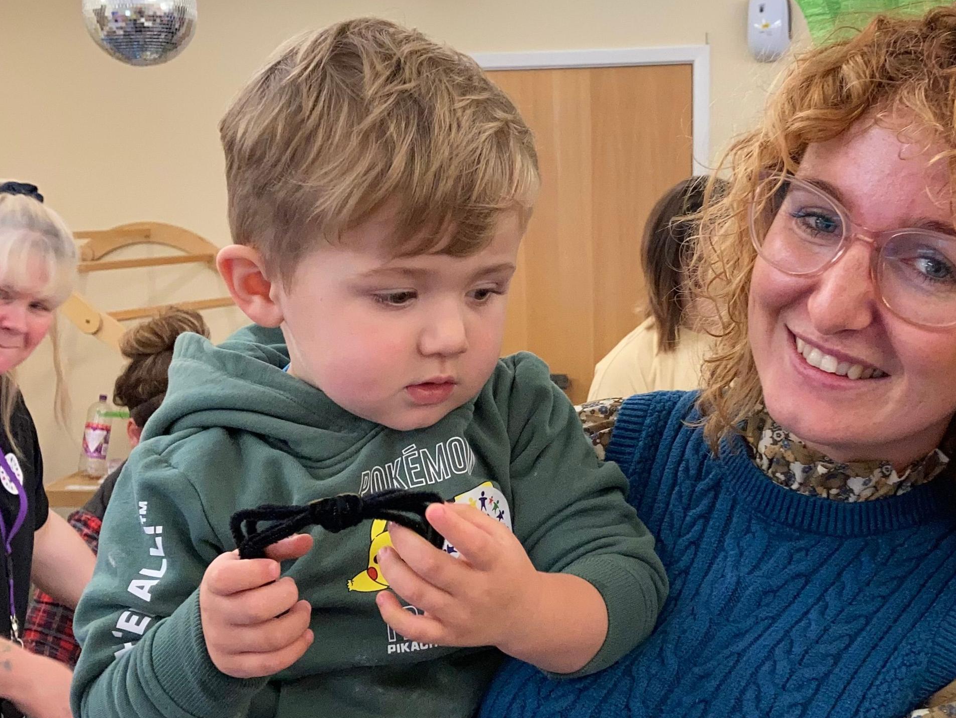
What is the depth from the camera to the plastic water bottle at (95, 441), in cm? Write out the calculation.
Opposite edges: (100, 394), (92, 478)
Physical size across the view ≈ 37.6 cm
Apparent size = √((100 − 92)² + (478 − 394)²) = 84 px
Focal length ≈ 1030 px
Depth = focal length × physical size / apparent size = 1030 × 37.6 / 84 = 461.0 cm
